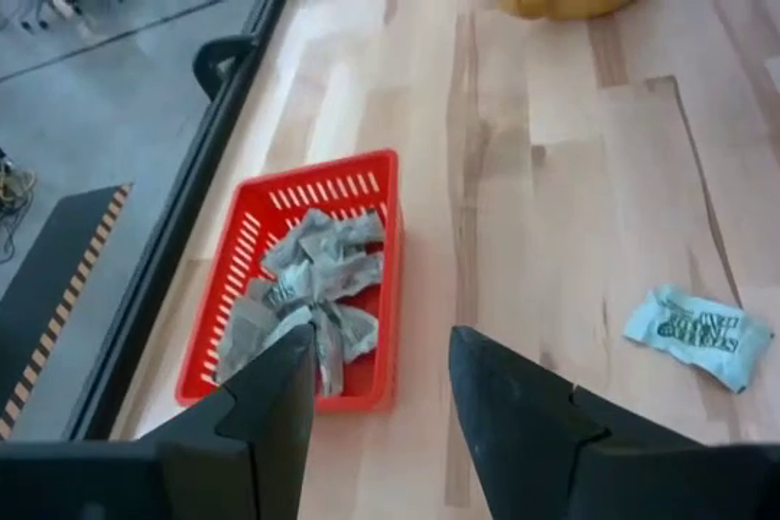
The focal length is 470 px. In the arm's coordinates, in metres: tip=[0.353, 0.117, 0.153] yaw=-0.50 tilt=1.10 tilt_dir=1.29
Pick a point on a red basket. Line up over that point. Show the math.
Red basket: at (366, 195)
Where the gripper would land: (486, 497)
Offset right in the image ≈ -0.034 m
Offset up in the image ≈ 0.171 m
Image right, in the arm's axes = (cos(yaw), sin(yaw)) = (cos(-0.50), sin(-0.50)) = (0.878, -0.479)
Image up, in the arm's axes = (-sin(yaw), cos(yaw)) = (0.479, 0.878)
Move = offset right · image right + offset up · image up = -0.034 · (0.878, -0.479) + 0.171 · (0.479, 0.878) = (0.052, 0.166) m
Goal = tip + move = (0.353, 0.117) + (0.052, 0.166) = (0.405, 0.283) m
Length of the move = √(0.052² + 0.166²) = 0.174 m
Lined up to begin with (within 0.02 m)? 0.174 ≥ 0.02, so no
